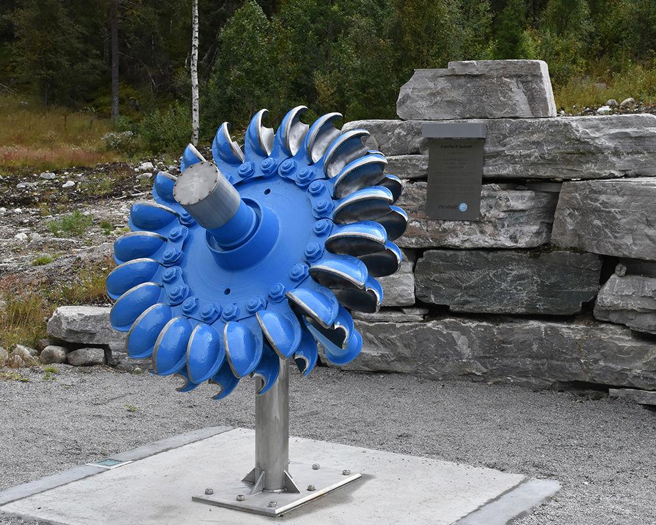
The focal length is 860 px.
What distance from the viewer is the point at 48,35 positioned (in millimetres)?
25500

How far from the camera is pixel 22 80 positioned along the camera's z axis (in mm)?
27594

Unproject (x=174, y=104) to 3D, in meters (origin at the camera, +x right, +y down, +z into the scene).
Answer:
(-4.31, -4.46, 24.11)

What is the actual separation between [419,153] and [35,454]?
3.28 m

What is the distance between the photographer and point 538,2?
22.1 metres

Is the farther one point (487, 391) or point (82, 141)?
point (82, 141)

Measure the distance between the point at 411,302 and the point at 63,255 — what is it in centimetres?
479

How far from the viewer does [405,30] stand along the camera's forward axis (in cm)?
1324

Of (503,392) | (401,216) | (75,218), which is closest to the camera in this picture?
(401,216)

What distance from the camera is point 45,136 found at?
2147cm

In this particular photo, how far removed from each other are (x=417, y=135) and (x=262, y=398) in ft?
9.87

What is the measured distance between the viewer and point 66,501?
3.84 metres

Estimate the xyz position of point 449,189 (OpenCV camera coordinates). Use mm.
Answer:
(853, -511, 6031)

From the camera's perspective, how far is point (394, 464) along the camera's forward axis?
430 centimetres

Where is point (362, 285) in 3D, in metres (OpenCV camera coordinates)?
(0.12, 0.08, 3.10)

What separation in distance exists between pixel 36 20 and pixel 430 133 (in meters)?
22.6

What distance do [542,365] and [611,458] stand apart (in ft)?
4.29

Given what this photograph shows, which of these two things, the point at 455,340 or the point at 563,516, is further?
the point at 455,340

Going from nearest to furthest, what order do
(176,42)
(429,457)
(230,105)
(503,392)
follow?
1. (429,457)
2. (503,392)
3. (230,105)
4. (176,42)

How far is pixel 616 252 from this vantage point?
548 centimetres

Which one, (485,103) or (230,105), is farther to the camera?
(230,105)

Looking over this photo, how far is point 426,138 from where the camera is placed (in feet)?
20.0

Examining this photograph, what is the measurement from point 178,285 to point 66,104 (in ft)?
80.9
